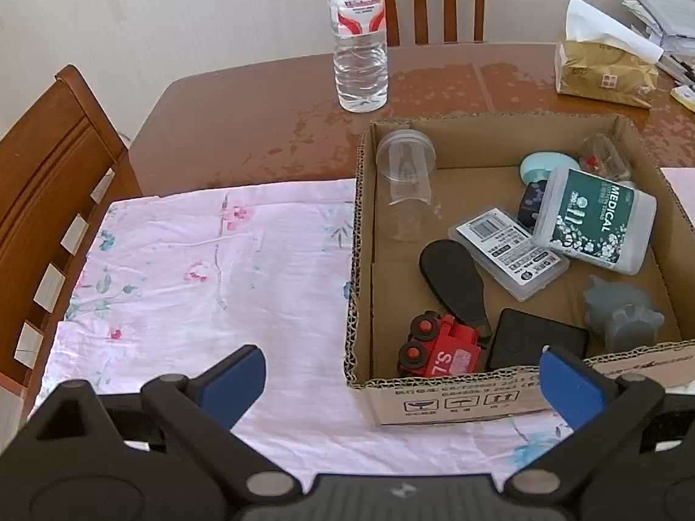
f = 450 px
Which is closer to where the photo was taken from, the red toy fire engine at pixel column 442, row 352 or the pink floral cloth at pixel column 196, row 274? Tell me briefly. -> The red toy fire engine is nearer the lens.
How wide is the black oval paddle at pixel column 457, row 277 from the gripper's point of view? Tell me briefly. -> My estimate is 3.7cm.
Please report the distance between the lens and the black oval paddle at pixel column 457, row 277. Tell me briefly. -> 33.0cm.
